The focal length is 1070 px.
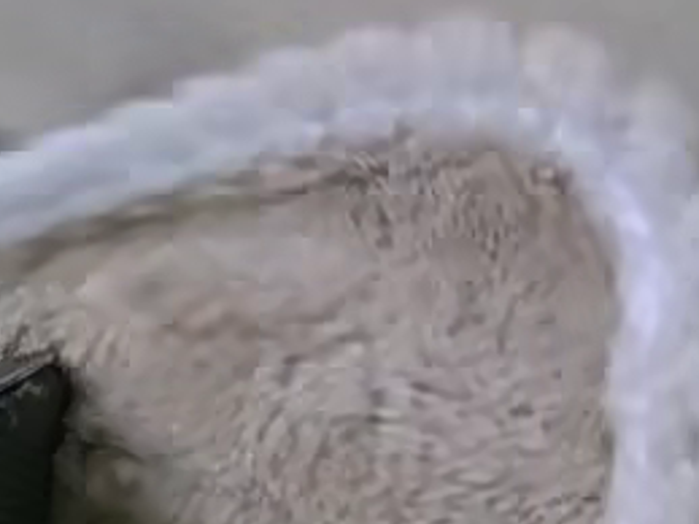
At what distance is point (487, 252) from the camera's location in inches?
3.69

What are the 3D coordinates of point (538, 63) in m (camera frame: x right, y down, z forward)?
(0.017, -0.018, 0.097)

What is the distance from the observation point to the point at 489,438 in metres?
0.086

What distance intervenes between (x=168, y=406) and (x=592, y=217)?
4.1 cm

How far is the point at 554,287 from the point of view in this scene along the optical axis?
9.0 centimetres

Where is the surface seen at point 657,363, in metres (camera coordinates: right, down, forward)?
(0.022, 0.007, 0.075)

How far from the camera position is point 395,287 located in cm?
9.6

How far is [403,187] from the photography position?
3.89 inches

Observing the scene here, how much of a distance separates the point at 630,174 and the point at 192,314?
0.043 m

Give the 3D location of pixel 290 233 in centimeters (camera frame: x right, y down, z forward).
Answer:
(-0.6, -0.3, 10.3)

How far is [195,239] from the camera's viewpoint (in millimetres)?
110

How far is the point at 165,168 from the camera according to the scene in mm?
112

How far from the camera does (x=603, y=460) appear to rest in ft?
0.269

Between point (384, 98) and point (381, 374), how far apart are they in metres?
0.025

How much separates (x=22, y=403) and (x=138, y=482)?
0.042 feet

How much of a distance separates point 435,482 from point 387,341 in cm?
1.4

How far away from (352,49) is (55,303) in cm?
4.1

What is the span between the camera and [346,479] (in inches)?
3.44
